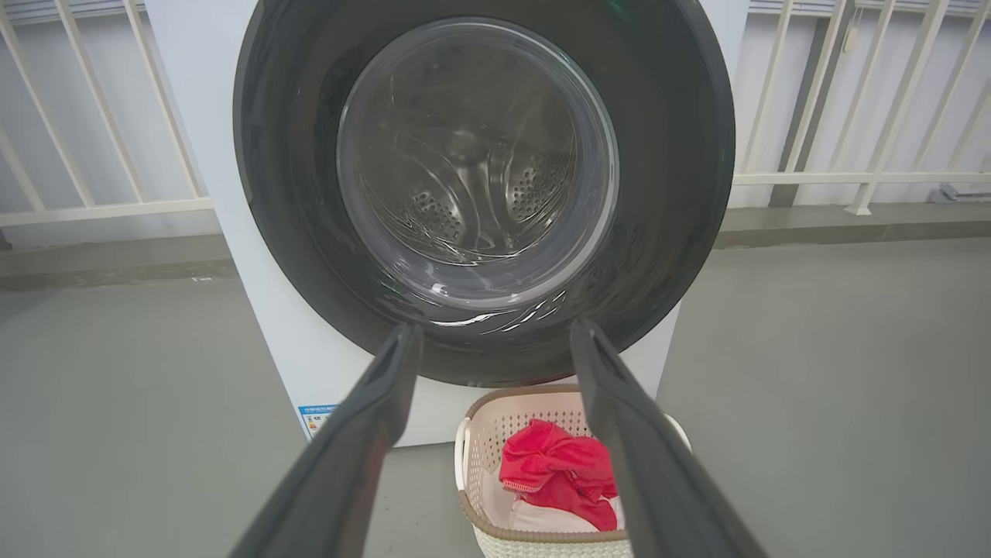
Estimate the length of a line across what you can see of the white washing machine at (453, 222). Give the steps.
Actual size ≈ 54.1 cm
Opposite edges: (220, 222), (719, 222)
Apparent size = 719 - 220 = 499 px
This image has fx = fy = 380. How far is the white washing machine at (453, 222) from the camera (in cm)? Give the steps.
Distance = focal length · actual size / apparent size = 380 · 54.1 / 499 = 41.2 cm
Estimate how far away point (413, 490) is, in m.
0.58
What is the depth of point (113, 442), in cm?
66.7
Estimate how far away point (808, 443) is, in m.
0.61
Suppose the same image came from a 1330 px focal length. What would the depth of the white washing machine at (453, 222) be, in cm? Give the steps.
Distance = focal length · actual size / apparent size = 1330 · 54.1 / 499 = 144.2 cm
